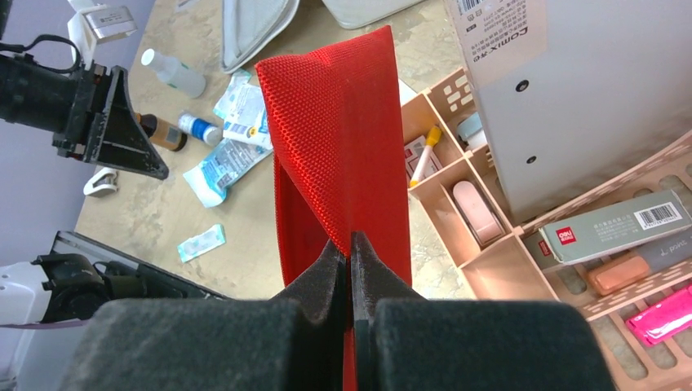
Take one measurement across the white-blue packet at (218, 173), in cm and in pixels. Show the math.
True size ~ 12.0 cm
Endpoints: (196, 193), (252, 144)
Size in pixels = sqrt((252 - 196)**2 + (193 - 144)**2) = 74 px
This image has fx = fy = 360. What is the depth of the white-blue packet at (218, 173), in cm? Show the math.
Depth = focal length * true size / size in pixels = 360 * 12.0 / 74 = 58.4 cm
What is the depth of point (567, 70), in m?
0.200
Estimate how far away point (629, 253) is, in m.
0.311
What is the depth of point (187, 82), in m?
0.595
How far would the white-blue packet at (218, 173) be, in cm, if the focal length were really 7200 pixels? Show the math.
Depth = focal length * true size / size in pixels = 7200 * 12.0 / 74 = 1167.6 cm
